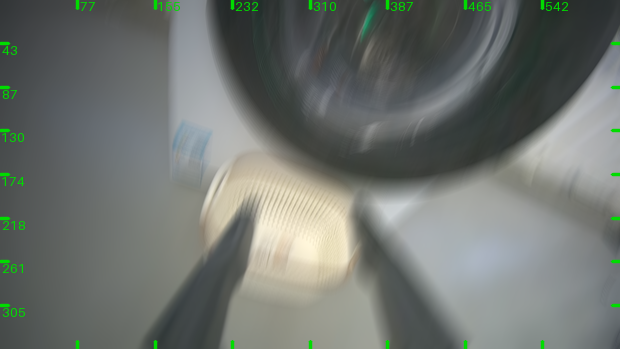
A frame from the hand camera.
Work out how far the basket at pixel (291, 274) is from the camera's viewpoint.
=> 35.4 cm.
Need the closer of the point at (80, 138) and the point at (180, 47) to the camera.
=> The point at (180, 47).
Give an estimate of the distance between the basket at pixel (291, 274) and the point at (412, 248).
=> 46.6 cm.
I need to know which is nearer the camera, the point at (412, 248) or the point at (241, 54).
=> The point at (241, 54).
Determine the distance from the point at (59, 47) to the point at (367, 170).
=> 100.8 cm.
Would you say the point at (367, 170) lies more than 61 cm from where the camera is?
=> No.
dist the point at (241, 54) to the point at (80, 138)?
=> 49.1 cm.
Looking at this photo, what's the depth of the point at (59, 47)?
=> 68.4 cm.
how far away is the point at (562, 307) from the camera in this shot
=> 74.1 cm.
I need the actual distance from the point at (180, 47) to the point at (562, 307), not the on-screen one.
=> 132.0 cm.
